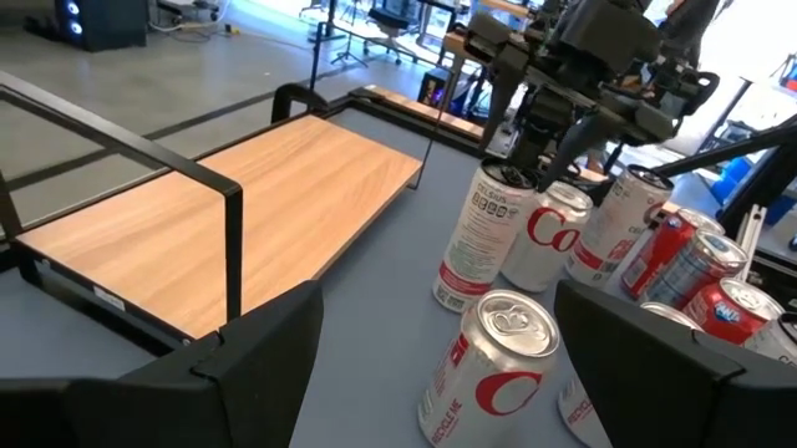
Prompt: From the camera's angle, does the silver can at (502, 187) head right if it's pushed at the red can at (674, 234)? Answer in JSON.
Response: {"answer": "yes"}

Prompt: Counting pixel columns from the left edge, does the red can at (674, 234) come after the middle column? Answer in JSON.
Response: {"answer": "yes"}

